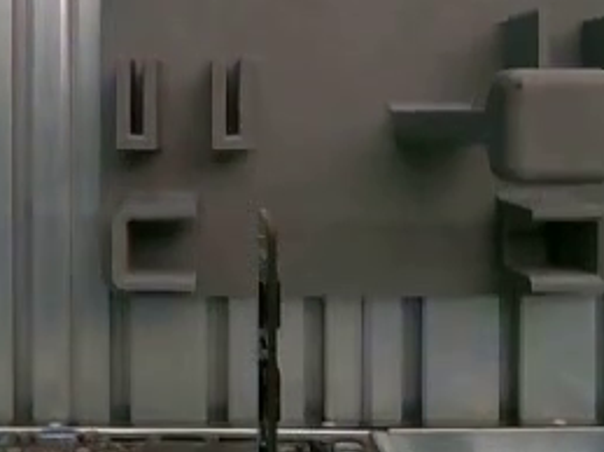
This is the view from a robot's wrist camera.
the point at (598, 75) compared to the point at (173, 334), nearer:
point at (598, 75)
the point at (434, 422) observed depth (centimetres):
39
the point at (320, 336) depth value (centimetres):
39
3D distance between the point at (320, 336) and the point at (236, 178) (centimetres):
7
